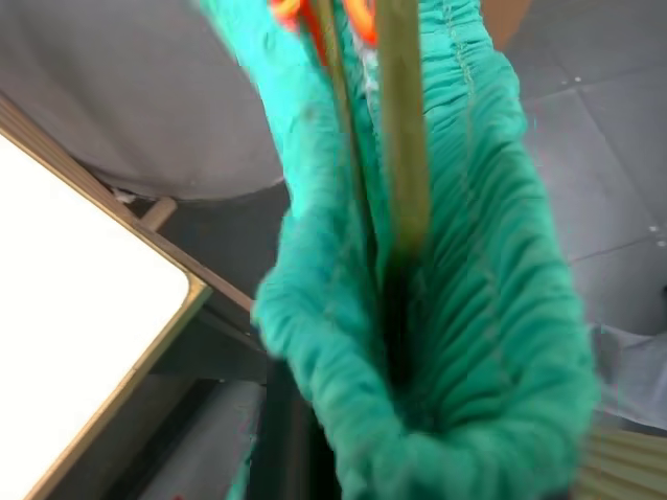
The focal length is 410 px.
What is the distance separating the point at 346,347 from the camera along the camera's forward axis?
2.51 inches

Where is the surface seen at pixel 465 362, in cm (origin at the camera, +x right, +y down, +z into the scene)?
(2.2, 1.9, 6.9)

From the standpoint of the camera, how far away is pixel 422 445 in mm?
58

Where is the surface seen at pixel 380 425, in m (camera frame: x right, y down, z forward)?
(0.007, 0.025, 0.059)

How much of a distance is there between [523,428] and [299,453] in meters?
0.033

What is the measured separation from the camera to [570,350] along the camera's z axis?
0.064 m

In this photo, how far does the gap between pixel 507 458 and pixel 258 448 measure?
3.5 centimetres

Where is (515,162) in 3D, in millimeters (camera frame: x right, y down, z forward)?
(31, -15, 70)

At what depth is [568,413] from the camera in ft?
0.198

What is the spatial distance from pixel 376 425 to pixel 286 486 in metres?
0.015

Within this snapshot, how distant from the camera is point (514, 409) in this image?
0.206ft

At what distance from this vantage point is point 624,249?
98.2cm

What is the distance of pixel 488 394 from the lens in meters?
0.066

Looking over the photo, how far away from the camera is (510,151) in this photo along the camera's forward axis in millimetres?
71

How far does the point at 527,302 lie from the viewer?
67 millimetres
